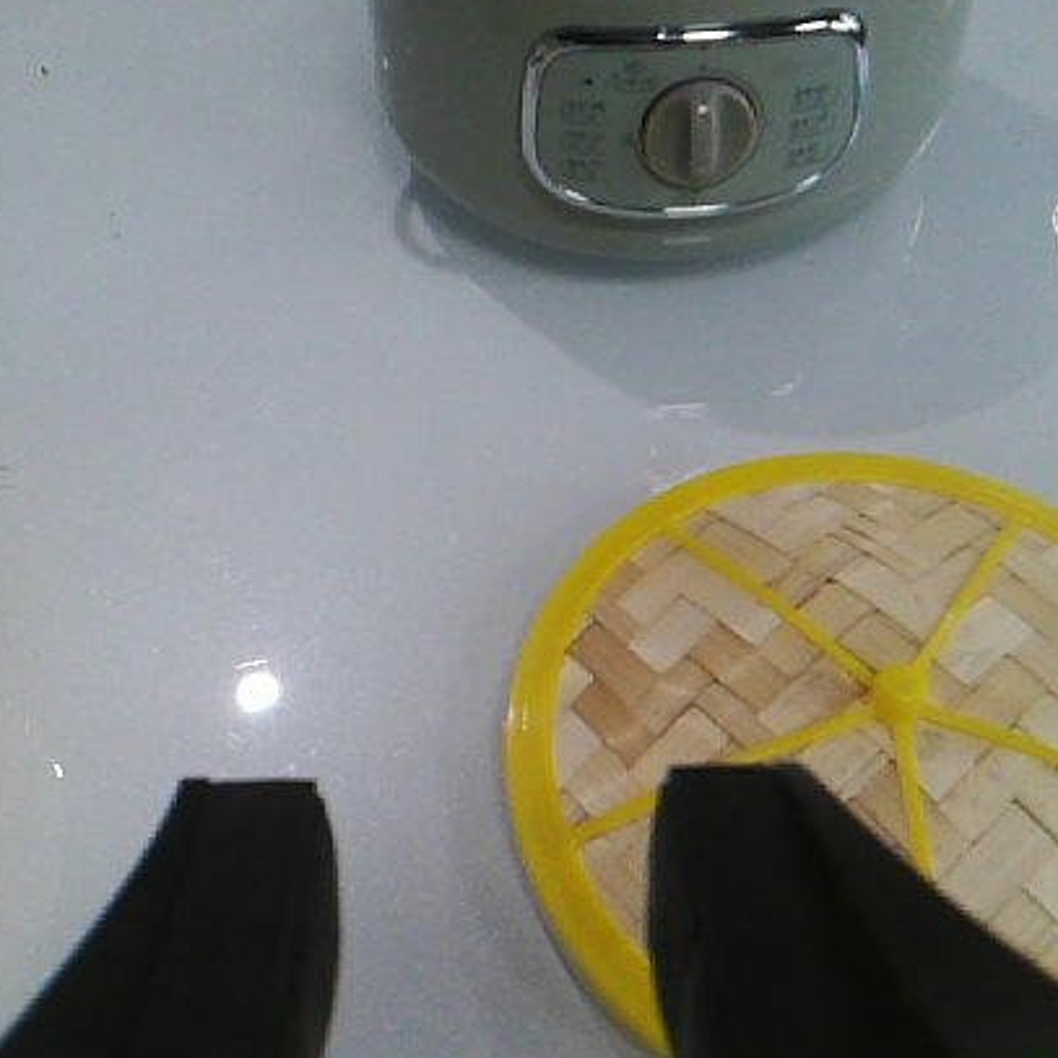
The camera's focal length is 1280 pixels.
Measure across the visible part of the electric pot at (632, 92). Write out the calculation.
Real size ≈ 22.3 cm
Opposite edges: (380, 92), (947, 92)
Size in the image = 947 − 380 = 567 px
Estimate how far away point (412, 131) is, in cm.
52.3
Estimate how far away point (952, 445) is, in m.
0.47
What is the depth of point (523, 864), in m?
0.39
